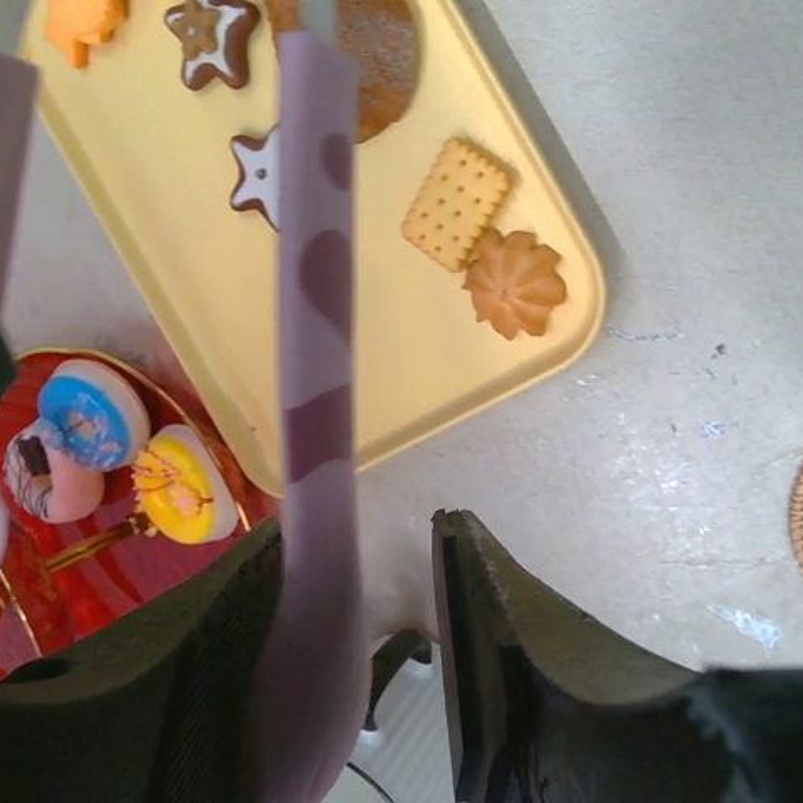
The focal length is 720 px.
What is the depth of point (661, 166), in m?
0.262
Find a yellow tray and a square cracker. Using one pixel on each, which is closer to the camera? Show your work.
Yellow tray: pixel (143, 132), depth ~ 36.8 cm
Square cracker: pixel (462, 191), depth ~ 29.0 cm
Comparison: 29.0 < 36.8
Closer: square cracker
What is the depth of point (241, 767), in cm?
10.2
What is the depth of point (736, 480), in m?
0.283
